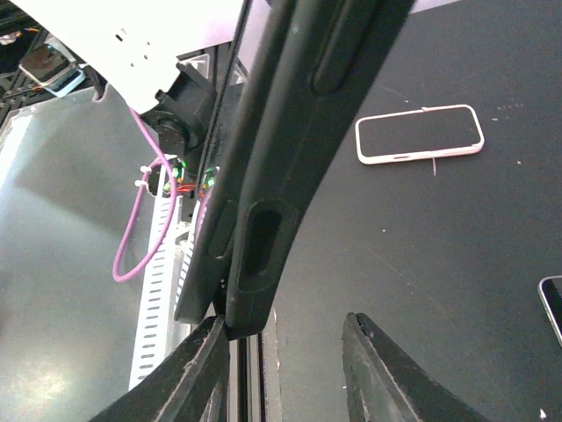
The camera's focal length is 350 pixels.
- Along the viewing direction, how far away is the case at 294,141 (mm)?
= 55
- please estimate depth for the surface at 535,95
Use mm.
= 442
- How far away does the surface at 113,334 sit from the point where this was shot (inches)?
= 16.4
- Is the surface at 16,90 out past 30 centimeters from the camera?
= Yes.
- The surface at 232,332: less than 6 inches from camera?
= Yes.
